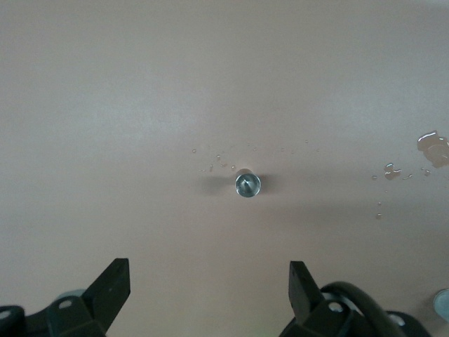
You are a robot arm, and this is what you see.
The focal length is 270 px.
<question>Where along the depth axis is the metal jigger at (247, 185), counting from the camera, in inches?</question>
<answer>23.3 inches</answer>
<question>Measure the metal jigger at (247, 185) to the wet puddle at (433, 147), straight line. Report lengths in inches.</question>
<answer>17.2 inches</answer>
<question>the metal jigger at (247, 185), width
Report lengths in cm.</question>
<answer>5.6 centimeters</answer>
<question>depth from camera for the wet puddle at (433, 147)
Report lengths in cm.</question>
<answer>61.5 centimeters</answer>
